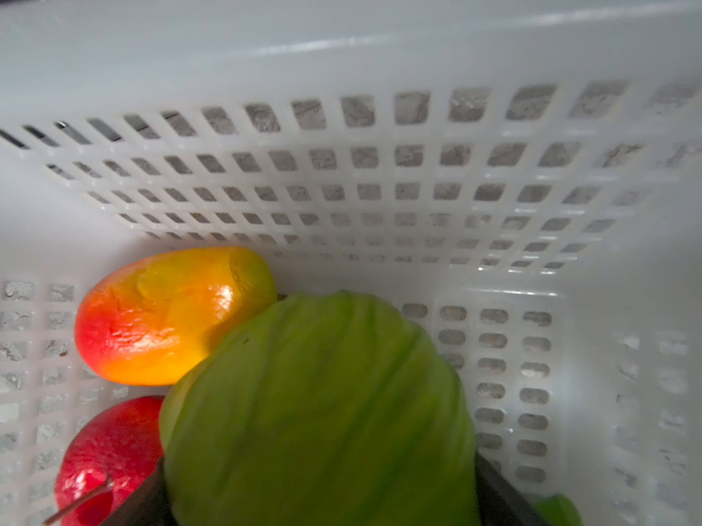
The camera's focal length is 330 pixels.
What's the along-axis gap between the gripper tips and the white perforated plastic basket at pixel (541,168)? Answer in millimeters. 15
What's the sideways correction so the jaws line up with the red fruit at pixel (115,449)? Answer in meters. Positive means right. -0.072
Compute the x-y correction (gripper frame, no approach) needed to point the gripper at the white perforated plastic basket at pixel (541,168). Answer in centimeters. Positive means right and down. [5.0, -7.6]
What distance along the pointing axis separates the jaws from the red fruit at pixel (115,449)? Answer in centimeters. 1.9
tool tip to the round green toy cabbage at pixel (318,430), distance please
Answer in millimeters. 32
